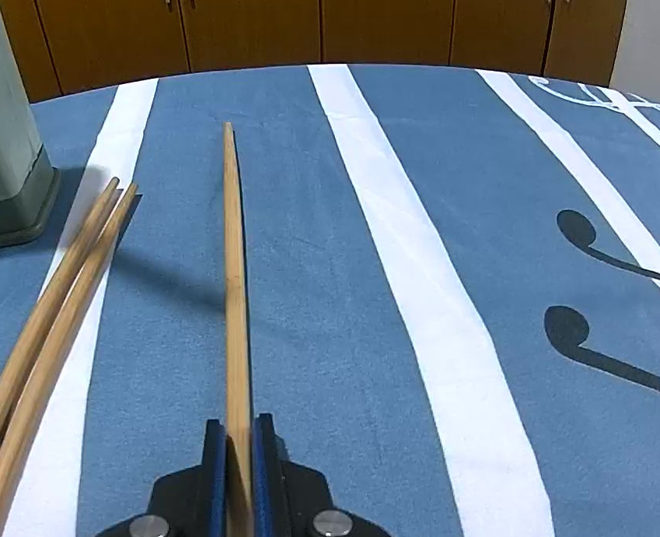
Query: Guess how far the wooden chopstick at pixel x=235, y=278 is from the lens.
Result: about 6.5 inches
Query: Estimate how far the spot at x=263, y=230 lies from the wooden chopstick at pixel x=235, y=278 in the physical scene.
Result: about 1.2 inches
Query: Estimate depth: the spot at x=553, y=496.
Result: about 4.6 inches
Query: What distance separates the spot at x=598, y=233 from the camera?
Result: about 8.1 inches
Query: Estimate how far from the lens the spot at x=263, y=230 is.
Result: about 7.4 inches
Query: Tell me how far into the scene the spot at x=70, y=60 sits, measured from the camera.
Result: about 42.9 inches
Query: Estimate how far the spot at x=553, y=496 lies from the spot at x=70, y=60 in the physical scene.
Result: about 54.9 inches
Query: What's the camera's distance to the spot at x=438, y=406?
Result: about 5.4 inches
